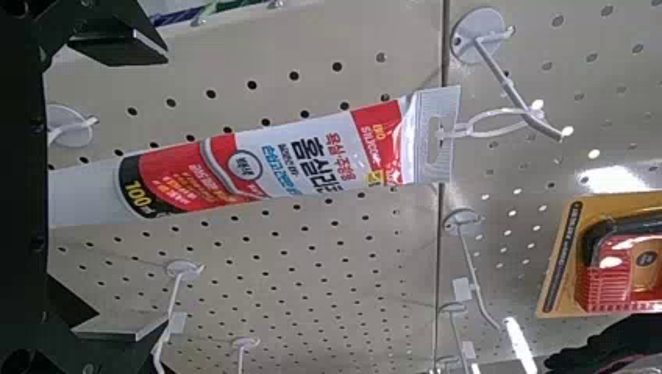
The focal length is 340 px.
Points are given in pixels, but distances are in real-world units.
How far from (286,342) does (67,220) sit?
366mm

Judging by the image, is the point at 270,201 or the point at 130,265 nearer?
the point at 270,201

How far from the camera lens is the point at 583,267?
0.25 m

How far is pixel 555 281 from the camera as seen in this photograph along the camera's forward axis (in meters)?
0.26

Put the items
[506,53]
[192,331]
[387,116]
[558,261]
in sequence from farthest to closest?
[192,331]
[558,261]
[506,53]
[387,116]

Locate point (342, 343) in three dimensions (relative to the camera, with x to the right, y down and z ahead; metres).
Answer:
(0.014, 0.221, 0.486)

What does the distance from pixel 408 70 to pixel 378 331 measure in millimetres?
369

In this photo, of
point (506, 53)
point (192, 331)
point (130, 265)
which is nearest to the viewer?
point (506, 53)

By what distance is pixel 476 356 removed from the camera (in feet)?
1.80

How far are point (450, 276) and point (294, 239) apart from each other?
192mm

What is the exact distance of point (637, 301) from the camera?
25.9 centimetres

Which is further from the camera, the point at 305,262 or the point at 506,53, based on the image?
the point at 305,262

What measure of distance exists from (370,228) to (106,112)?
233 millimetres

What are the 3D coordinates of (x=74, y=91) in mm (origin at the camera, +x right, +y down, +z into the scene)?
(-171, -66, 222)

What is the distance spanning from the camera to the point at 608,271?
24.7 centimetres

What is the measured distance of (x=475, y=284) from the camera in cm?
28.2

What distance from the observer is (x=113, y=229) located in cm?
30.7

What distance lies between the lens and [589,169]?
0.963ft

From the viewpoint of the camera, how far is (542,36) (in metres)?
0.21

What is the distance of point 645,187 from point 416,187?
21.9 cm

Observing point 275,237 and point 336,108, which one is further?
point 275,237

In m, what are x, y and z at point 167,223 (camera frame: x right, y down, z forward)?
(-0.150, 0.030, 0.306)

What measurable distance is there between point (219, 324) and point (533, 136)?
40.6 cm
